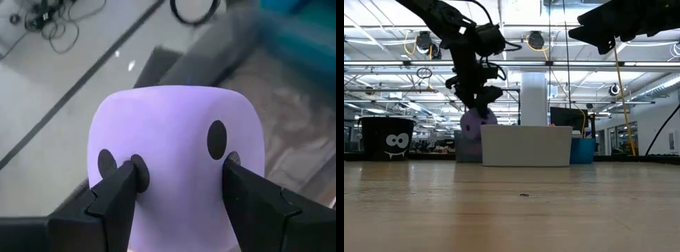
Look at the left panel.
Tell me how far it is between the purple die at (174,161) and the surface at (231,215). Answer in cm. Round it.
around 3 centimetres

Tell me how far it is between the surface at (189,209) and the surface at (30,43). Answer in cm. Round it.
around 236 centimetres

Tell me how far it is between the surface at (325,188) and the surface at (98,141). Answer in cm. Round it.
around 14 centimetres

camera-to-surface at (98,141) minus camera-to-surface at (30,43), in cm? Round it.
around -183 centimetres

